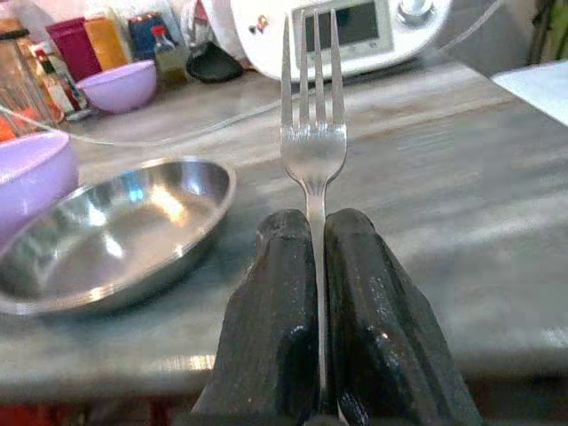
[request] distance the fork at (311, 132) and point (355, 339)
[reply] 3.1 inches
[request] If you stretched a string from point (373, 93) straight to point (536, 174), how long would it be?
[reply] 8.6 inches
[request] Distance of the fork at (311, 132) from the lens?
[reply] 4.9 inches
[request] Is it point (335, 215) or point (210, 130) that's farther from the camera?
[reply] point (210, 130)
